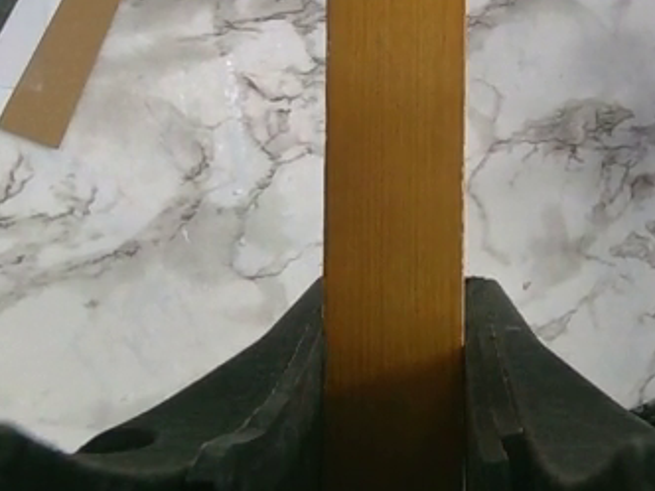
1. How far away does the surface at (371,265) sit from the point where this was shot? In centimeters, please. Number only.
10.8
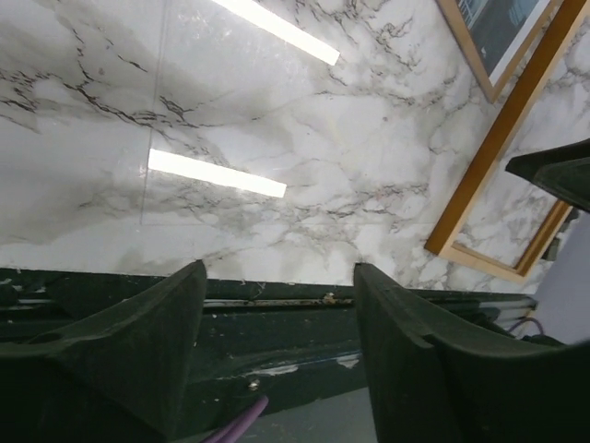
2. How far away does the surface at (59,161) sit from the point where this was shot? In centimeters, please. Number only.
16.9
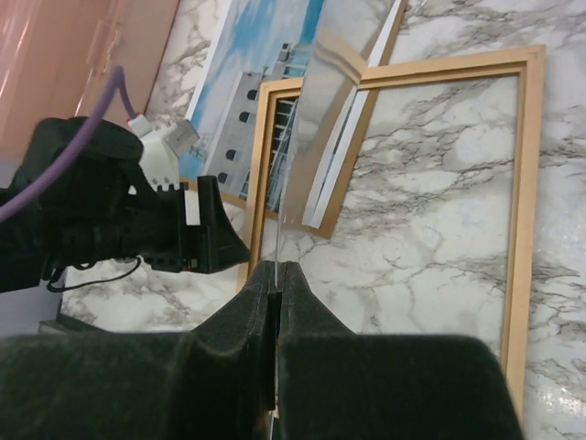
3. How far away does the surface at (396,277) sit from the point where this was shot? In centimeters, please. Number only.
41.3
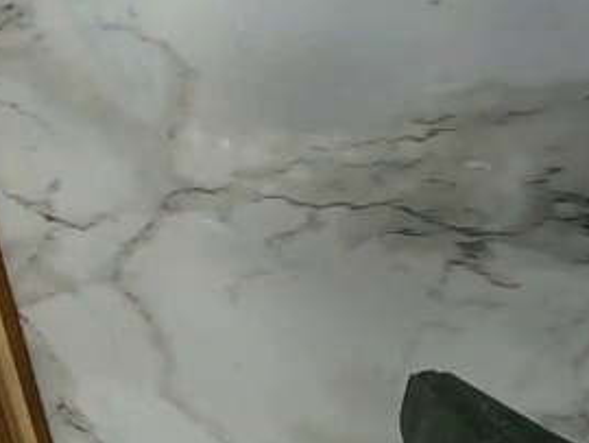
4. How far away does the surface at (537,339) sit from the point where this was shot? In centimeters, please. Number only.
18.2
